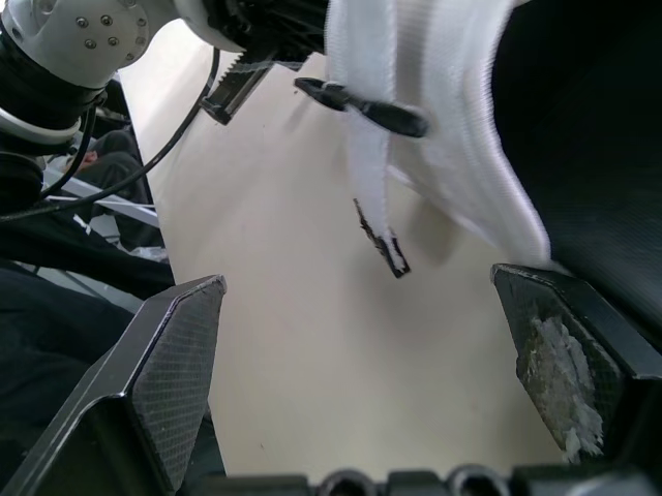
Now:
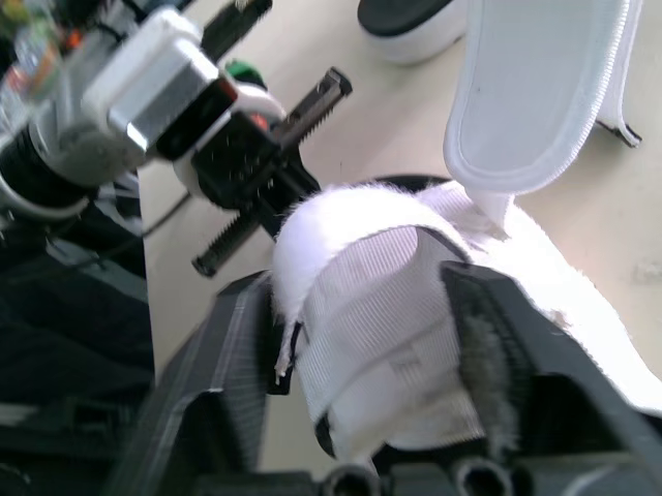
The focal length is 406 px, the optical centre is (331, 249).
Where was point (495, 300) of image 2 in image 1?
on the gripper
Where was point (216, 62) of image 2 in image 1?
out of view
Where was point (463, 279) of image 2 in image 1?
on the gripper
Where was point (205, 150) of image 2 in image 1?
out of view
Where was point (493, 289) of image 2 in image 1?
on the gripper
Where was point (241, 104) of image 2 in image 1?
out of view
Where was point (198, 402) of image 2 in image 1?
on the gripper
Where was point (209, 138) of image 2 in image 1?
out of view
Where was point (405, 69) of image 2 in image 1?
out of view
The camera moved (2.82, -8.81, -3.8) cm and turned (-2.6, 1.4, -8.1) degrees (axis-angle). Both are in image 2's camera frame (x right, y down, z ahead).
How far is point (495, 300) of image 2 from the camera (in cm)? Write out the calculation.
In image 1: it moves with the camera, so can't triangulate
Depth by eye ≈ 7.3 cm
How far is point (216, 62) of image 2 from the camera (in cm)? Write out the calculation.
In image 1: out of view, so can't triangulate
Depth by eye ≈ 14.5 cm
